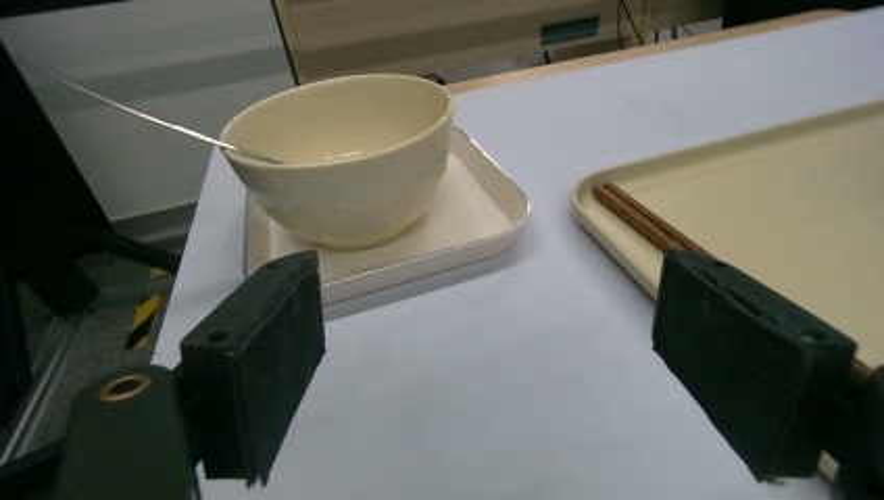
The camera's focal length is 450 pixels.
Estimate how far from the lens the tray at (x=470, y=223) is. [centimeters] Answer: About 25.8 cm.
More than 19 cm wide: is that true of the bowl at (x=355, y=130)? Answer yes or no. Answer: No.
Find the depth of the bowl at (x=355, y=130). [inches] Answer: About 11.3 in.
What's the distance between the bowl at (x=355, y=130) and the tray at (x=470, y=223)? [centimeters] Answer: About 9.8 cm.
